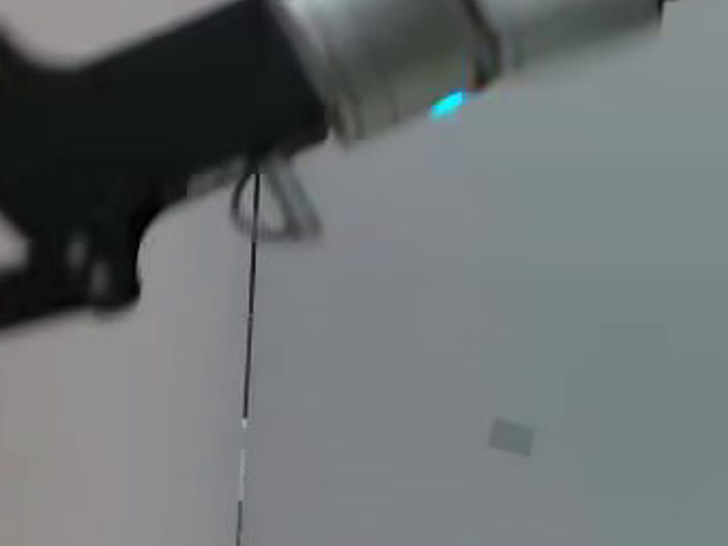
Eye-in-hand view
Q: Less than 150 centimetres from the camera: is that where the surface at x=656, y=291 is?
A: Yes.
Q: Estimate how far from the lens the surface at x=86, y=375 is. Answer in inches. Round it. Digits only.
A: 30
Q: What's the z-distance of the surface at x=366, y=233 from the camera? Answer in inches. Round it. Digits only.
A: 36
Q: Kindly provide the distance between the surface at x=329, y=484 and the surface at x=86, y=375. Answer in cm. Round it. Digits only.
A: 21
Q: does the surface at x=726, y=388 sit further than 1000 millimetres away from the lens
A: No.
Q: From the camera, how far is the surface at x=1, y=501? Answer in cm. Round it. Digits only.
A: 70
